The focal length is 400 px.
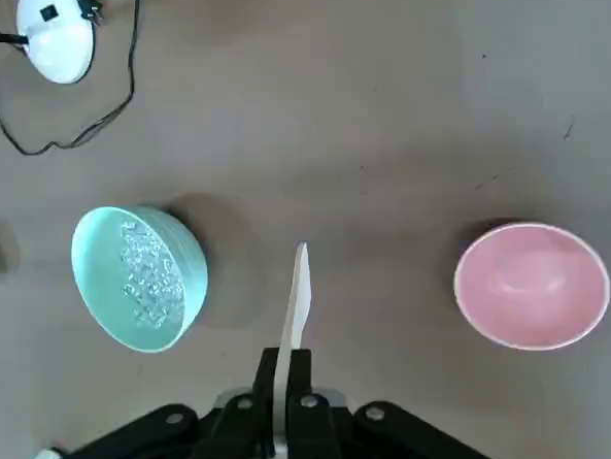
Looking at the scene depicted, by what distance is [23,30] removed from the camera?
543 millimetres

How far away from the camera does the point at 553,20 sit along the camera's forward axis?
1.074ft

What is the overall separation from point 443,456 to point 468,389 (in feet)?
1.40

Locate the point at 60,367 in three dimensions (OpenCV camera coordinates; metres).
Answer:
(-0.507, 0.286, 0.829)

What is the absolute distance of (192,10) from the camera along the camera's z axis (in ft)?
1.54

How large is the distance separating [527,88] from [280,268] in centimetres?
33.7

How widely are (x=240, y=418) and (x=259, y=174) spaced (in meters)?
0.41

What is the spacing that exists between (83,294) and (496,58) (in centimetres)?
57.2

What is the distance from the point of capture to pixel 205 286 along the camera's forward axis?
0.53 meters

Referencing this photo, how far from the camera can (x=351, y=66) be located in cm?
40.9

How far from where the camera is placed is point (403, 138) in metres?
0.41

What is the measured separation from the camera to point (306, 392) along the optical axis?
11.4 centimetres

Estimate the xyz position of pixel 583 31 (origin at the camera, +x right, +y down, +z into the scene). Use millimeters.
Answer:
(229, -163, 321)

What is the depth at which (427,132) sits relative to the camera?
15.58 inches

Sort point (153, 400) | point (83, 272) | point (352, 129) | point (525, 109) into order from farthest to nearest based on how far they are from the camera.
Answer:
point (153, 400), point (83, 272), point (352, 129), point (525, 109)

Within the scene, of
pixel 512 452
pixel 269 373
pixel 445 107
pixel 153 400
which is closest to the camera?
pixel 269 373

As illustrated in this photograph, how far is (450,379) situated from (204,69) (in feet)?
1.55

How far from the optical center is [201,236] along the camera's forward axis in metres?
0.56

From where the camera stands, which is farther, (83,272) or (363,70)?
(83,272)

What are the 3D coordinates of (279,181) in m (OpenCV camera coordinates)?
(-0.031, -0.059, 0.484)

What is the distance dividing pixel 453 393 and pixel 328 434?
43.6cm

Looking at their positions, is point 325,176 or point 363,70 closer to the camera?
point 363,70
